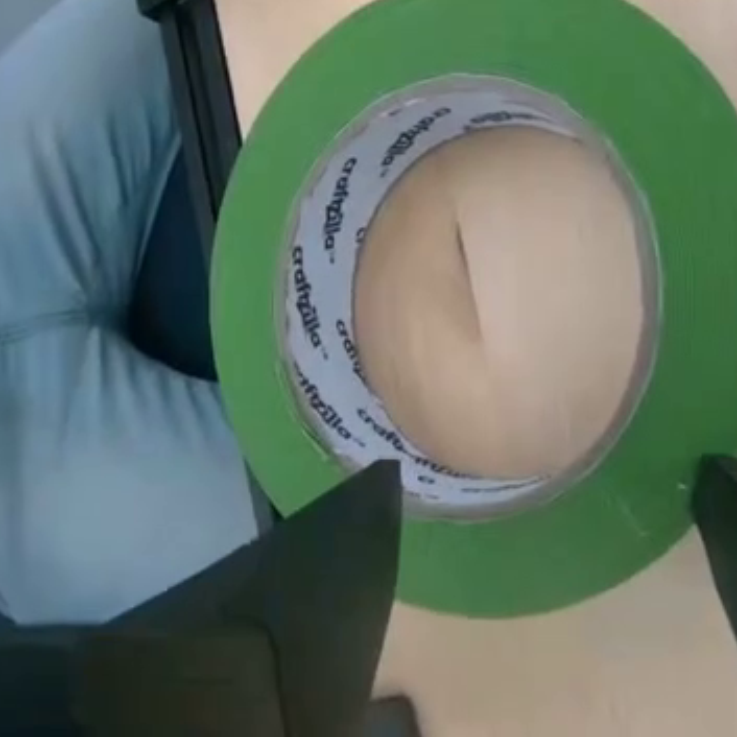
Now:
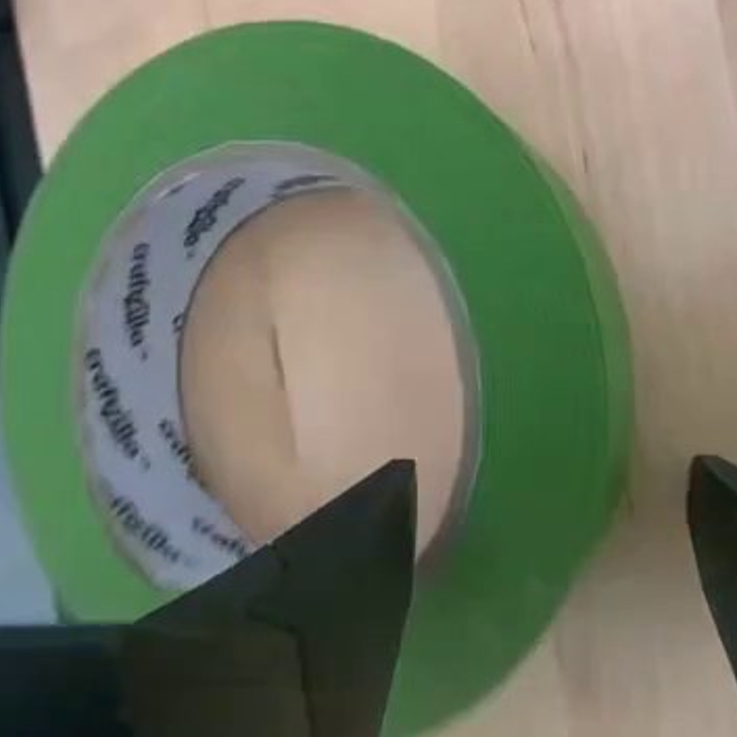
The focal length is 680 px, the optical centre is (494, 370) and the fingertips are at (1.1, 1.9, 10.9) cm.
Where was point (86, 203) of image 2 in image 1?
[314, 115]
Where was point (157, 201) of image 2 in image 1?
[378, 120]
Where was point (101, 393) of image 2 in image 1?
[299, 287]
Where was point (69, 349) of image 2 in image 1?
[278, 245]
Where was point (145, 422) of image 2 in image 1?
[325, 319]
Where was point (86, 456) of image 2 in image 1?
[282, 340]
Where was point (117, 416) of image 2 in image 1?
[308, 309]
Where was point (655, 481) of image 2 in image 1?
out of view
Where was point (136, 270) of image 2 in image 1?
[341, 182]
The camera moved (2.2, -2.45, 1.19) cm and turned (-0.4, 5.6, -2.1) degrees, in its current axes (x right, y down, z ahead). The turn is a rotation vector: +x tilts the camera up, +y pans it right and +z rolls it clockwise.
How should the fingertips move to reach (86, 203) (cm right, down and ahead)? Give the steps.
Match in image 1: (314, 115)
Lens distortion: small
Corrected for the turn = (314, 115) rotated by (0.4, -5.6, 2.1) degrees = (250, 94)
Parallax in x = 250 - 86 = 164 px
Pixels from centre = 250 - 494 = -244 px
Depth = (focal length · move right - pixels from centre · move ahead) / parallax = (680 · 2.2 - (-244) · 1.19) / 164 = (1496 - (-290.36)) / 164 = 1786.36 / 164 = 10.9 cm
Right of the camera = (x - centre x) · depth / focal length = (86 - 494) · 10.9 / 680 = -6.5 cm
Down from the camera = (y - centre y) · depth / focal length = (203 - 370) · 10.9 / 680 = -2.7 cm
From the fingertips = (right, down, depth) - fingertips = (-6.5, -2.7, 10.9) - (1.1, 1.9, 10.9) = (-7.6, -4.6, 0.0) cm
Between the fingers? no
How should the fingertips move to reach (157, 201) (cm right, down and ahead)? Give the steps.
Match in image 1: (378, 120)
Lens distortion: small
Corrected for the turn = (378, 120) rotated by (0.4, -5.6, 2.1) degrees = (317, 104)
Parallax in x = 317 - 157 = 160 px
Pixels from centre = 317 - 494 = -177 px
Depth = (focal length · move right - pixels from centre · move ahead) / parallax = (680 · 2.2 - (-177) · 1.19) / 160 = (1496 - (-210.63)) / 160 = 1706.63 / 160 = 10.7 cm
Right of the camera = (x - centre x) · depth / focal length = (157 - 494) · 10.7 / 680 = -5.3 cm
Down from the camera = (y - centre y) · depth / focal length = (201 - 370) · 10.7 / 680 = -2.7 cm
From the fingertips = (right, down, depth) - fingertips = (-5.3, -2.7, 10.7) - (1.1, 1.9, 10.9) = (-6.4, -4.6, -0.2) cm
Between the fingers? no
